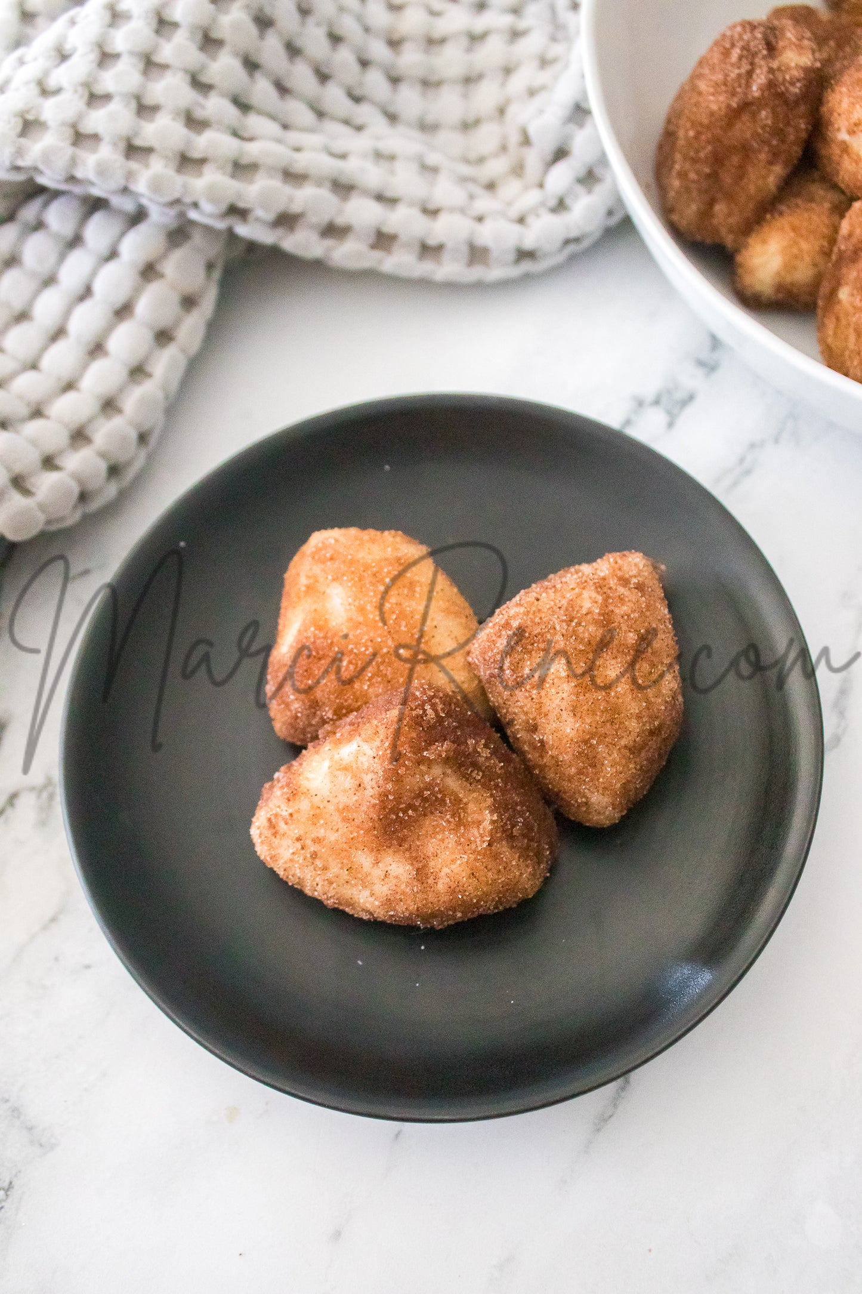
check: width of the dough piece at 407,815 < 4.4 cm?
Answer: no
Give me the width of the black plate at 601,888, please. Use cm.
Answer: 17.1 cm
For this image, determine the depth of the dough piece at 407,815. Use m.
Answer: 0.324 m
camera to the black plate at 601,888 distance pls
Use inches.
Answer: 13.0 in
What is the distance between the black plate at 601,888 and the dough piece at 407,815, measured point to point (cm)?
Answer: 4.6 cm
